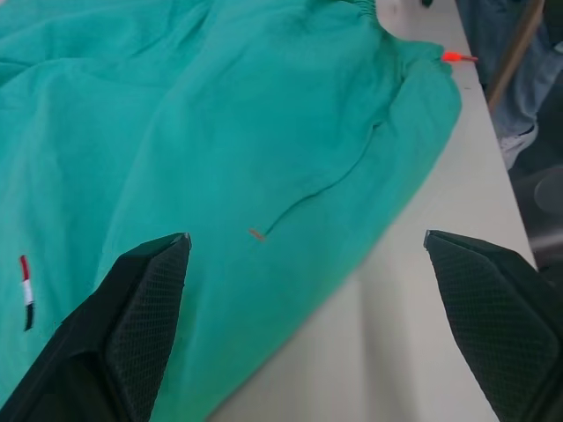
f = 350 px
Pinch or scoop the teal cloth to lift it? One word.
pinch
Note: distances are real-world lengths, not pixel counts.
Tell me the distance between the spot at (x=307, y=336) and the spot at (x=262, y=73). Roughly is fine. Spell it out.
fourteen centimetres
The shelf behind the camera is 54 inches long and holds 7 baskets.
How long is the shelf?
54 inches
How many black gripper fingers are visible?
two
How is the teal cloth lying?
loosely spread, with wrinkles
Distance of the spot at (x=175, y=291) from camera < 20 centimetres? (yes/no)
yes
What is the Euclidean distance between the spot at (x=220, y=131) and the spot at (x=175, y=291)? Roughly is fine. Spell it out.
eleven centimetres
